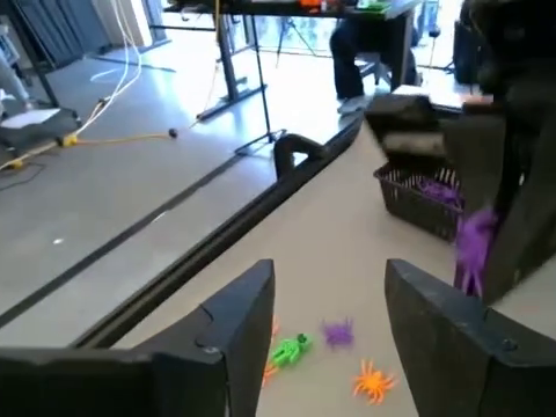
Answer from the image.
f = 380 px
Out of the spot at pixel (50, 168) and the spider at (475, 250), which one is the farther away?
spot at pixel (50, 168)

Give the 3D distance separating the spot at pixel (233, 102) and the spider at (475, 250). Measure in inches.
115.5

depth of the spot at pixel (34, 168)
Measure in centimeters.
246.7

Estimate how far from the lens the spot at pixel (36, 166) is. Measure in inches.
97.6

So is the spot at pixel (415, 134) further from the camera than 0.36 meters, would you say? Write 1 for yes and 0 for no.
0

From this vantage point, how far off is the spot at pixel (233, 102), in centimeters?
293.0

